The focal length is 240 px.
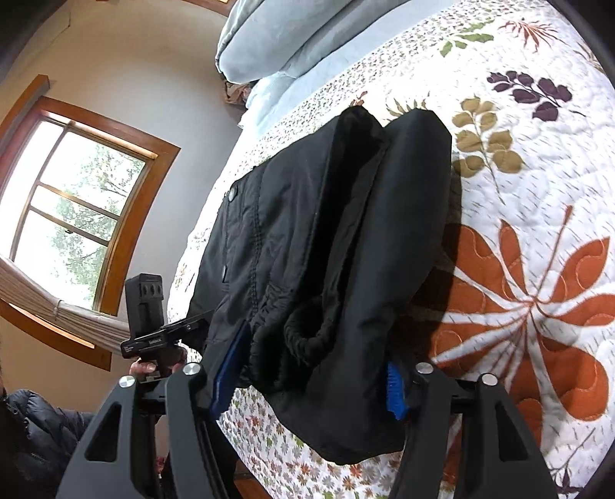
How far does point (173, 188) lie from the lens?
160.1 cm

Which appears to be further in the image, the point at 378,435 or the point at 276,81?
the point at 276,81

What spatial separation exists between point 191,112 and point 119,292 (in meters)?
1.722

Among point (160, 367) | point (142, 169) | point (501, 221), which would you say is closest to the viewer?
point (501, 221)

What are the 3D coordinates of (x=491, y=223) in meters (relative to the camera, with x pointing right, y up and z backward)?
(0.103, 0.023, -0.103)

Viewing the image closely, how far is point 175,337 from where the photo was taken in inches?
9.06

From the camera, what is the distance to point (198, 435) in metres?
0.047

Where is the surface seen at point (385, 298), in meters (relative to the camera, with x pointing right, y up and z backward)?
(0.035, -0.016, -0.102)

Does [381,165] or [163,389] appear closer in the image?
[163,389]

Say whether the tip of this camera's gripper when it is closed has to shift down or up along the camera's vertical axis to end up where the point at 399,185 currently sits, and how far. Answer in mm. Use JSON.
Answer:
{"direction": "up", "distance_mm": 75}

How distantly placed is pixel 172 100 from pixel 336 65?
2036 millimetres

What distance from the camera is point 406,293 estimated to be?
0.345 feet

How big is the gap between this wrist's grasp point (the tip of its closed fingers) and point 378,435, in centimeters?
7.0

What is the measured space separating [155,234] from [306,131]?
153.8 centimetres

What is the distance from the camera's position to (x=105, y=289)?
1.224m

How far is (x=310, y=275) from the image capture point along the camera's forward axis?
0.124 m

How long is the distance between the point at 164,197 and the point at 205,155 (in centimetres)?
56.6

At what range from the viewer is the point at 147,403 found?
0.192ft

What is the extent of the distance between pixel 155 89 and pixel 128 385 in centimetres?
261.8

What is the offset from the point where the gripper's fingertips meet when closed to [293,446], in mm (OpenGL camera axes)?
(-17, -164, -73)

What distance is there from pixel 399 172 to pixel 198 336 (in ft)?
0.804

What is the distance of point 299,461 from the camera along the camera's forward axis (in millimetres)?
187

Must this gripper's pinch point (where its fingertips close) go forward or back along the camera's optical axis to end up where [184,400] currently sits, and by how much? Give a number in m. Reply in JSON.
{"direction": "back", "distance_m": 0.071}

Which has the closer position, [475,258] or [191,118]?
[475,258]

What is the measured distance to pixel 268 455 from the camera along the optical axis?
22.7 centimetres

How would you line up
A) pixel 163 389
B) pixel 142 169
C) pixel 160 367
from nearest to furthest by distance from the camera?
pixel 163 389 < pixel 160 367 < pixel 142 169

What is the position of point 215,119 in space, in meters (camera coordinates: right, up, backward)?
(-0.914, 1.422, -1.888)
